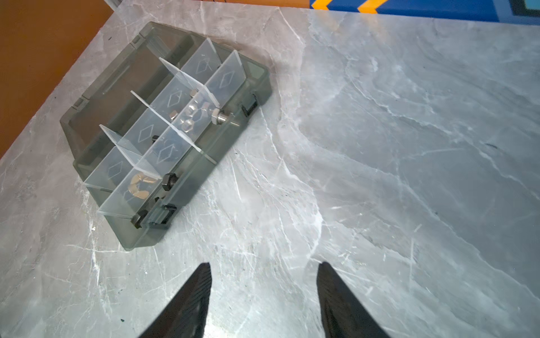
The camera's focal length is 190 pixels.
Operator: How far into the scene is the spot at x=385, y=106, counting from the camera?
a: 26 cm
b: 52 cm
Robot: a: 26 cm
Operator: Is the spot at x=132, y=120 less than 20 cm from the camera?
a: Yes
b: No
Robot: b: No
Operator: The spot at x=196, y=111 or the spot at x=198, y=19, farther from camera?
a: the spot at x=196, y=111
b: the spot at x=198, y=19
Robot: b: the spot at x=198, y=19
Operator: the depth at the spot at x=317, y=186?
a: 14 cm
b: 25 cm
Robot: b: 25 cm
